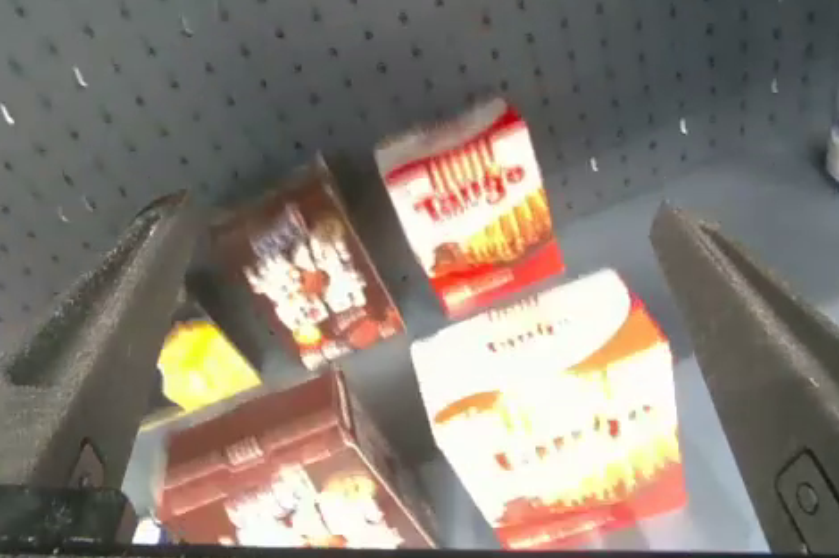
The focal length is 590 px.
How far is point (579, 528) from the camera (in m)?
0.312
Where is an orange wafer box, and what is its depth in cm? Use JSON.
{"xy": [550, 412], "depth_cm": 23.4}
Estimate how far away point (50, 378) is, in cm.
7.8
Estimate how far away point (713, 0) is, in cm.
39.7
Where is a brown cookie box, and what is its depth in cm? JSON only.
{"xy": [277, 482], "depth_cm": 25.2}
